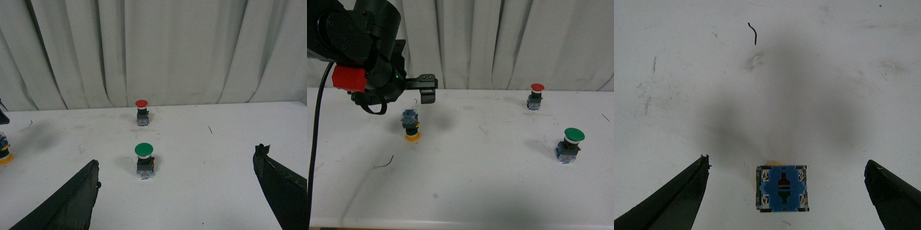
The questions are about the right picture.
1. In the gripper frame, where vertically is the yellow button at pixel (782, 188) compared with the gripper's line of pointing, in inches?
Down by 1.3 inches
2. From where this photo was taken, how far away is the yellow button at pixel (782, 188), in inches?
5.0 inches
